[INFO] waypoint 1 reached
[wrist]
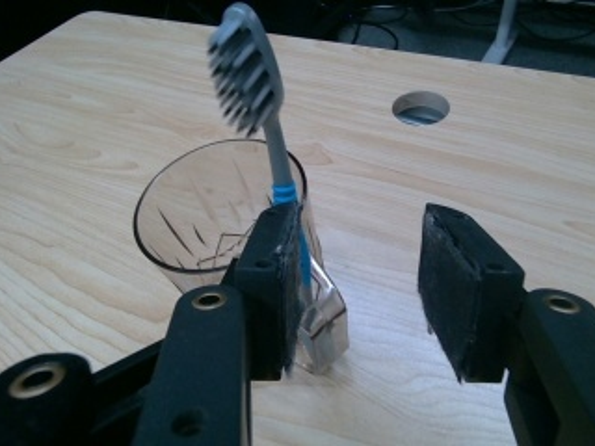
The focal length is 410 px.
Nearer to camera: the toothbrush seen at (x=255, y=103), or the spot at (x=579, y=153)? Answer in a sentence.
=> The toothbrush seen at (x=255, y=103) is closest.
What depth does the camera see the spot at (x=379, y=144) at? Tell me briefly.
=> Approximately 33.0 centimeters.
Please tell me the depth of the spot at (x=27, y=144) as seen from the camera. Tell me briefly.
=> Close to 42.5 centimeters.
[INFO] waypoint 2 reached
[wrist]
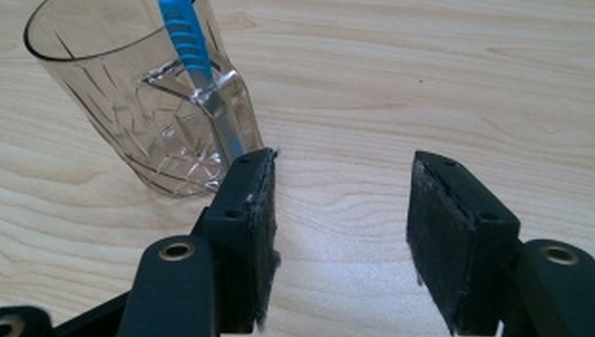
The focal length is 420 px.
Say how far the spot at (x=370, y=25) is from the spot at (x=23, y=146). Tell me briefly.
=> roughly 25.8 centimeters
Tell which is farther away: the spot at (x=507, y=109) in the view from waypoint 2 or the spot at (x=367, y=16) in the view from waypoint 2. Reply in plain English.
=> The spot at (x=367, y=16) in the view from waypoint 2, by depth.
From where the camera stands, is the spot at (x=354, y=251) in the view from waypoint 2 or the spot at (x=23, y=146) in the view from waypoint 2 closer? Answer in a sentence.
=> The spot at (x=354, y=251) in the view from waypoint 2 is closer.
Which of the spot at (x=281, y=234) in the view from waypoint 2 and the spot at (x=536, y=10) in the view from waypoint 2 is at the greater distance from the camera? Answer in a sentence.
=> The farther one is the spot at (x=536, y=10) in the view from waypoint 2.
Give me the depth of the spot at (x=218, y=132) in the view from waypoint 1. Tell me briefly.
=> 37.9 centimeters from the camera.
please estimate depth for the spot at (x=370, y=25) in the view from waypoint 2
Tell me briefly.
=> Depth: 30.5 centimeters.
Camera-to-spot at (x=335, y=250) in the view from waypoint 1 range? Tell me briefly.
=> Approximately 27.3 centimeters.
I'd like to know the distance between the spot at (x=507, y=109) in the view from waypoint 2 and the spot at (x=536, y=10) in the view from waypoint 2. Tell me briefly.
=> Around 10.2 centimeters, point to point.
